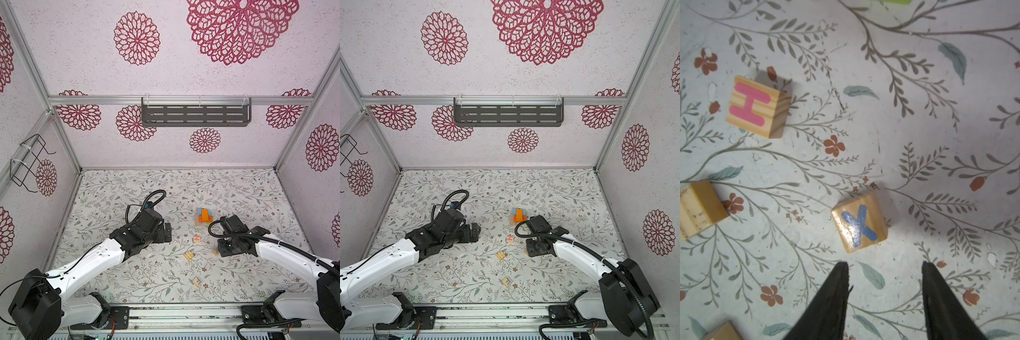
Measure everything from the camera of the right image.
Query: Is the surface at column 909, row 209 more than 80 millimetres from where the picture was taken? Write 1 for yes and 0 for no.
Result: 1
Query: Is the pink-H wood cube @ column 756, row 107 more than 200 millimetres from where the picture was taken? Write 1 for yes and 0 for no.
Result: 0
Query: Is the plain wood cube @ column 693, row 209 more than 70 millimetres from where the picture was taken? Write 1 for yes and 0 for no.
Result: 1
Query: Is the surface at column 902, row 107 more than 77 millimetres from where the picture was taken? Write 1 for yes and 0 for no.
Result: 1
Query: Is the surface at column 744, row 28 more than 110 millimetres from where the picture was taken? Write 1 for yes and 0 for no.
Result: 1
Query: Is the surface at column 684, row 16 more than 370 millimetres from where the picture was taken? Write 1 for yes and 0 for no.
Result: 0
